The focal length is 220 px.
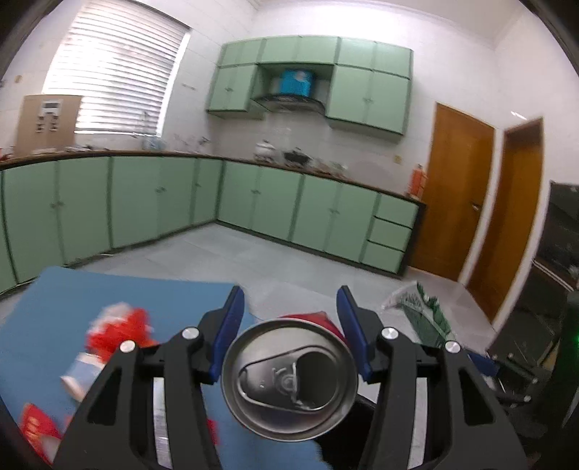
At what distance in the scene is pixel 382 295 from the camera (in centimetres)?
165.1

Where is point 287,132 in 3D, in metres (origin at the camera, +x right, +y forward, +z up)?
(-0.053, 2.565, 1.307)

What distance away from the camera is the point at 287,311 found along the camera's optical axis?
4.172 feet

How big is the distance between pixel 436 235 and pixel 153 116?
3437 mm

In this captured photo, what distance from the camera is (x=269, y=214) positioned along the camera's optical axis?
229.2cm

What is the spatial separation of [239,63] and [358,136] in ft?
5.798

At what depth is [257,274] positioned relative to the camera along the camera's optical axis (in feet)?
5.362

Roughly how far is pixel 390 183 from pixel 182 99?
2.601 meters

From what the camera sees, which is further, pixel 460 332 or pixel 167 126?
pixel 167 126

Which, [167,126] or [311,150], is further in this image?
[311,150]

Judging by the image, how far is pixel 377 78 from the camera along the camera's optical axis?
1.684m

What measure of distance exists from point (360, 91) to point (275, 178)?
1264mm

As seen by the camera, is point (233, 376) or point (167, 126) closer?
point (233, 376)

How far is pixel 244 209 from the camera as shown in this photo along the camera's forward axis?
2384 mm

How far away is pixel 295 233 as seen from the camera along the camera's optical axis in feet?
7.357

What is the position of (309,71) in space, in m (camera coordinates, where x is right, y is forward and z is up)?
(0.208, 2.030, 1.909)

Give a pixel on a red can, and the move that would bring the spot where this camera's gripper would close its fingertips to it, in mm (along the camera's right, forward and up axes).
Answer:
[290,380], offset (0, -55, -22)

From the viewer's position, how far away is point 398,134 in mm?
1802
